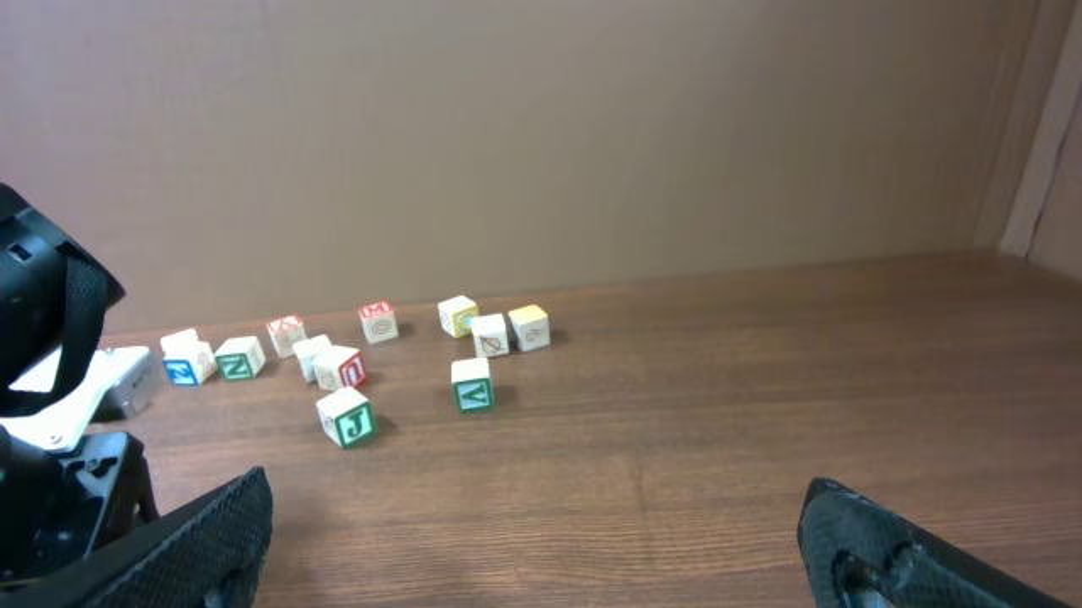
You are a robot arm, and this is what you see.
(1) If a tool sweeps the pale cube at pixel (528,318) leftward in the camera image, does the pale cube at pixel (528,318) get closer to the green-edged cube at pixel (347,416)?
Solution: Yes.
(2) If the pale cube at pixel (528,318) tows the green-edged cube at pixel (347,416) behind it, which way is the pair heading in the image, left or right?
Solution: Right.
